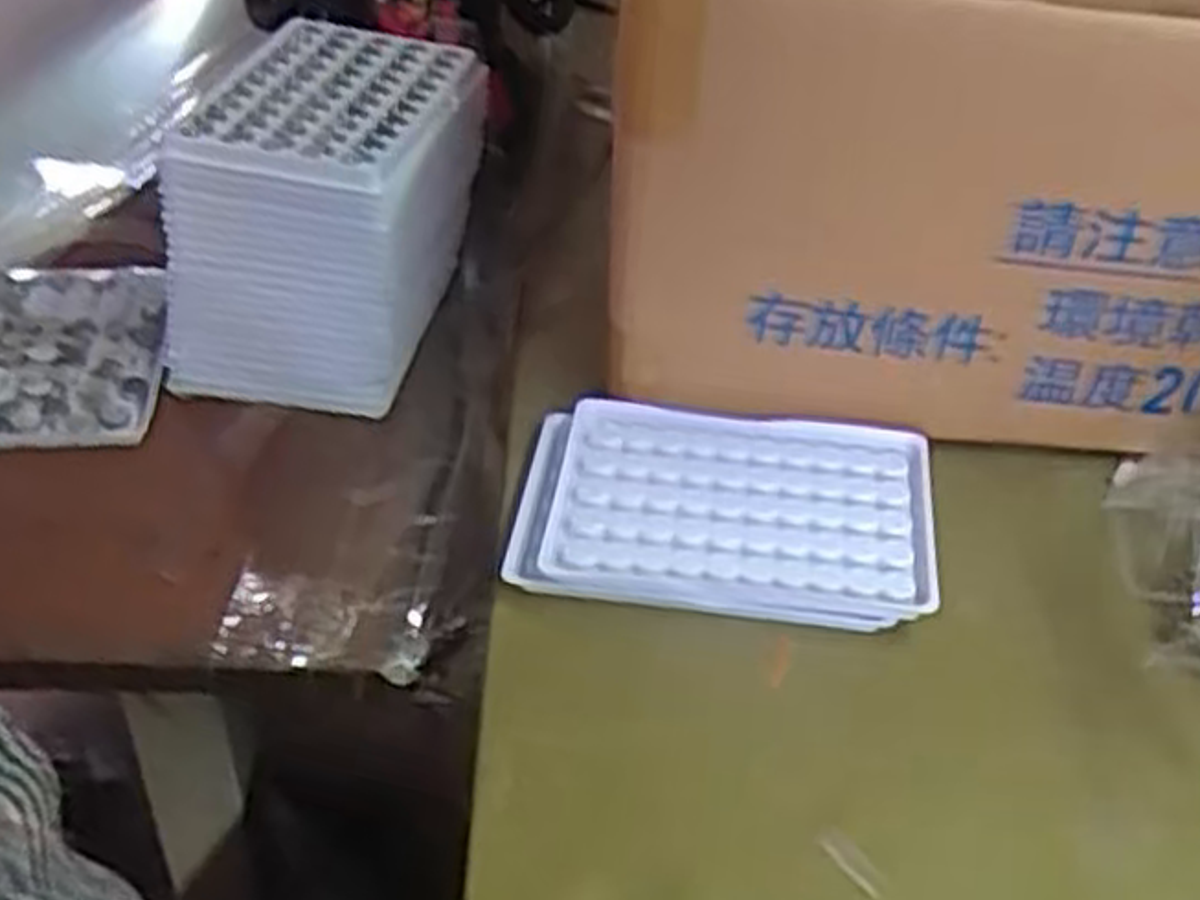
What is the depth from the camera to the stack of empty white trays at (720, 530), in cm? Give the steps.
Edge pixels: (520, 491), (935, 539)
Actual span parallel to the image plane: about 14.6 cm
Span in the image = sqrt((935 - 520)^2 + (539 - 491)^2) = 418 px
Focal length: about 1360 px
Depth = focal length * actual span / span in the image = 1360 * 14.6 / 418 = 47.5 cm
